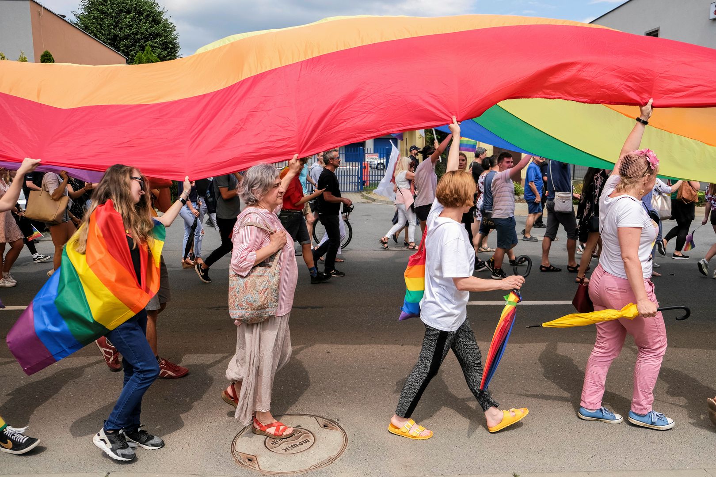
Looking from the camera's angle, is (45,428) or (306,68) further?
(306,68)

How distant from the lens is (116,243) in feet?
10.6

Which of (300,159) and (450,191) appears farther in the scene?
(300,159)

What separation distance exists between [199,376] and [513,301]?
266 cm

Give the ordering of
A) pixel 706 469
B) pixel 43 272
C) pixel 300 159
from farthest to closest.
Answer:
pixel 43 272 → pixel 300 159 → pixel 706 469

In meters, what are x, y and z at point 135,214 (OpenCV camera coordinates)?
(-1.38, -0.15, 3.40)

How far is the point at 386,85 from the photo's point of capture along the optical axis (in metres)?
4.24

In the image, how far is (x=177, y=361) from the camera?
191 inches

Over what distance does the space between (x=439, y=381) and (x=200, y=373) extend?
1.99 m

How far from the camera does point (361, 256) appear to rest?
30.6 feet

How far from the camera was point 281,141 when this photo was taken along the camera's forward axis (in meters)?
4.12

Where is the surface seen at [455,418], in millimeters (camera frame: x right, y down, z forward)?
(683, 1263, 3844)

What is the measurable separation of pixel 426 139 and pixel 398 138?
1817mm

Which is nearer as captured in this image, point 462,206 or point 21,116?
point 462,206

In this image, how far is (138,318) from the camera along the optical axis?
11.5 ft

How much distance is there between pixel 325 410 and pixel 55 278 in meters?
1.98

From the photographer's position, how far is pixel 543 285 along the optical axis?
24.3ft

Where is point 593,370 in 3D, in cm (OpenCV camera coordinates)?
(161, 90, 374)

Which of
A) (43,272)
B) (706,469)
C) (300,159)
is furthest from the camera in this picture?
(43,272)

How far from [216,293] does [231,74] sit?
3279mm

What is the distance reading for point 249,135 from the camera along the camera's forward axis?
13.7 ft

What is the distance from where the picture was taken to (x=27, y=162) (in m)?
3.74

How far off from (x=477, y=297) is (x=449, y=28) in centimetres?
328
